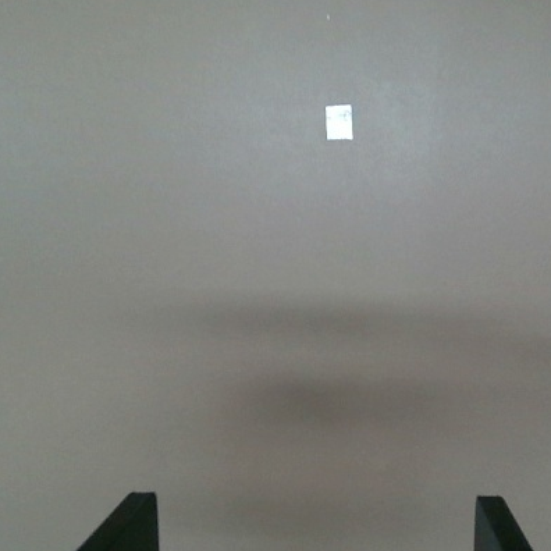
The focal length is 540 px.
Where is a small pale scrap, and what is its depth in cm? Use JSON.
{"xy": [340, 128], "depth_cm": 50.4}
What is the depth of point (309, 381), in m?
0.557
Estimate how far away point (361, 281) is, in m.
0.534
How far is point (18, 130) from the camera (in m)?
0.509
